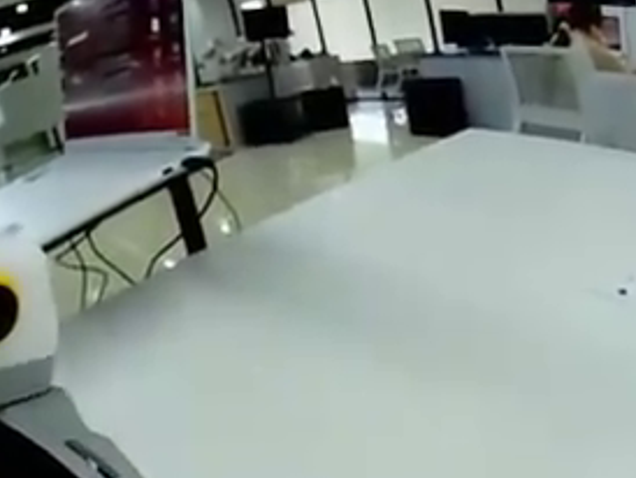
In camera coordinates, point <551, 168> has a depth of 82 centimeters.
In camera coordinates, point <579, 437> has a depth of 28 centimeters.
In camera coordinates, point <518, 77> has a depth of 229 centimeters.
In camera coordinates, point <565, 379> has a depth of 33 centimeters.
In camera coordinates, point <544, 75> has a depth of 212 centimeters.
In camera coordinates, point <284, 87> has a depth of 520 centimeters.
